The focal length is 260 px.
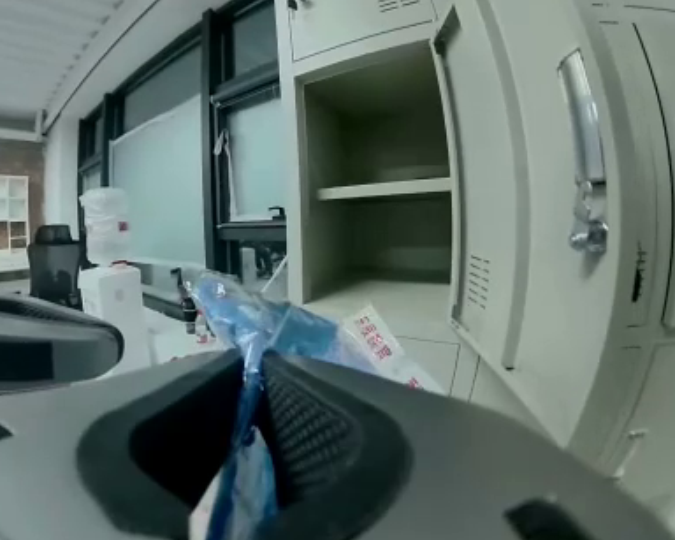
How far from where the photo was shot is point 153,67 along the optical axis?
150.5 cm

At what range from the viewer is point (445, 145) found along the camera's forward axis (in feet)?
2.335

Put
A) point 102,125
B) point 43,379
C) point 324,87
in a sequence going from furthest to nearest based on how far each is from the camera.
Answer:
point 102,125 > point 324,87 > point 43,379

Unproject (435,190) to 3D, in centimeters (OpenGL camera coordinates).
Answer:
(16.2, 12.2, -43.1)

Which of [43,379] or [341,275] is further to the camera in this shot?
[341,275]

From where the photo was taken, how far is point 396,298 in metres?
0.541

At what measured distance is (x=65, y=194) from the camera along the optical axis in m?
2.078

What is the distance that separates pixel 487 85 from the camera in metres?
0.246

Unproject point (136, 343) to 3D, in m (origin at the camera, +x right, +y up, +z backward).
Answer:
(-1.143, -0.494, -1.279)

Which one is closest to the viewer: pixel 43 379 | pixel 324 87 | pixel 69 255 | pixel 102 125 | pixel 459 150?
pixel 43 379

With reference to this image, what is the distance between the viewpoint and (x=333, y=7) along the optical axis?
0.351 meters

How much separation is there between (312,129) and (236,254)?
4.246 feet

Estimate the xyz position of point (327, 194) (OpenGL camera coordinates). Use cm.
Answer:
(-1.4, 14.0, -49.2)

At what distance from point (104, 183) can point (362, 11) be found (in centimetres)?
290.1

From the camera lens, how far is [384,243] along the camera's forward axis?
2.751ft

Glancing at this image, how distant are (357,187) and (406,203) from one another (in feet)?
1.199

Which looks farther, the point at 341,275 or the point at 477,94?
the point at 341,275

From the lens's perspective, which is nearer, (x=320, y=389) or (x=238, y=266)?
(x=320, y=389)

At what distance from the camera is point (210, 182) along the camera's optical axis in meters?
1.368

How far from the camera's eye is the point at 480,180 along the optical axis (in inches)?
12.36

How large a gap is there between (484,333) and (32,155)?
16.462 ft

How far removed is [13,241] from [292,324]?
4746 millimetres

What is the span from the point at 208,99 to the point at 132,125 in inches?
51.40
